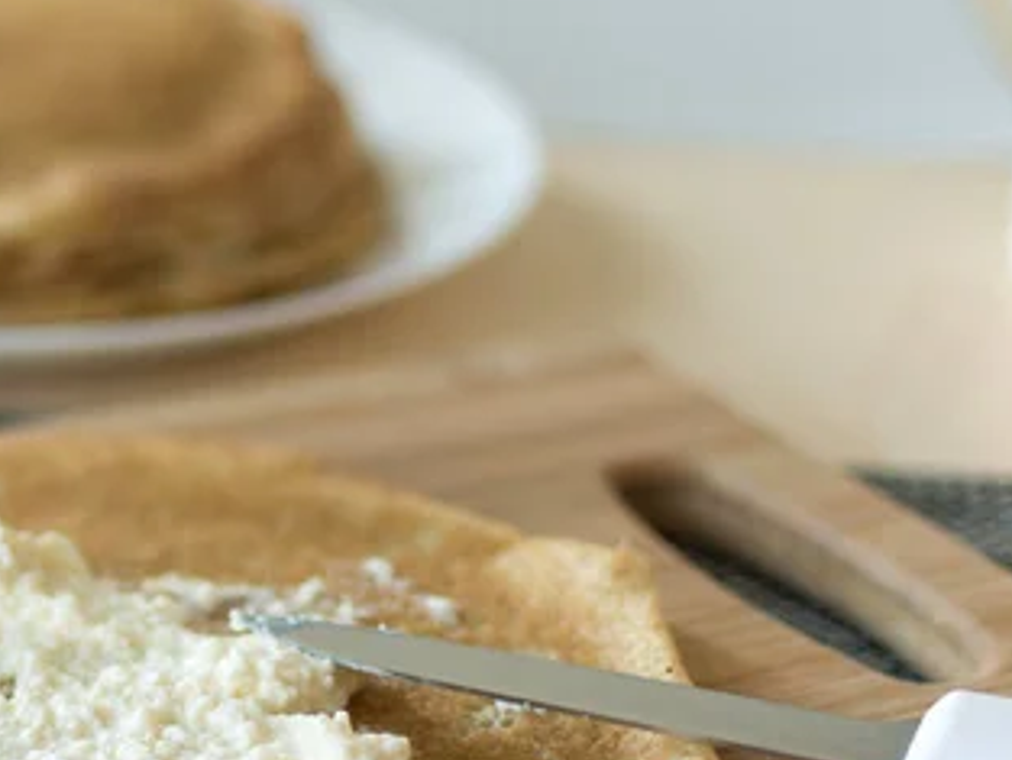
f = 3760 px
Operator: Quick one: depth of point (x=774, y=208) in centimeters?
Robot: around 93.0 cm
Operator: Along the viewing direction, how far away is point (x=253, y=88) in centimeters?
Robot: around 83.9 cm
Operator: is the metal knife blade nearer to camera compared to point (x=156, y=289)
Robot: yes
Operator: is point (x=929, y=137) closer than 200 cm to the camera
Robot: yes
